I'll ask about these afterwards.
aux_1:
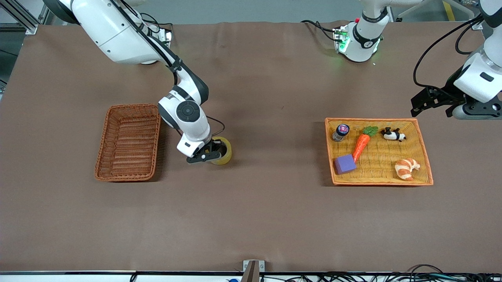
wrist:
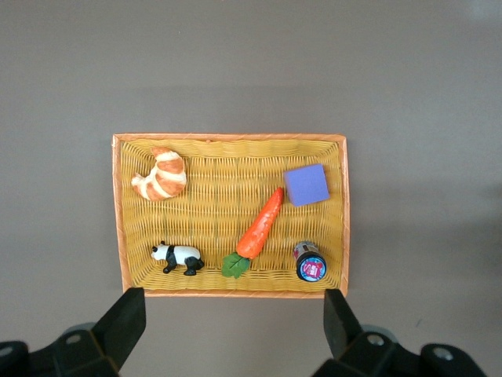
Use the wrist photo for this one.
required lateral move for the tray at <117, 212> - Left.
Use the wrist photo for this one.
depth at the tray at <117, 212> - 517 millimeters.
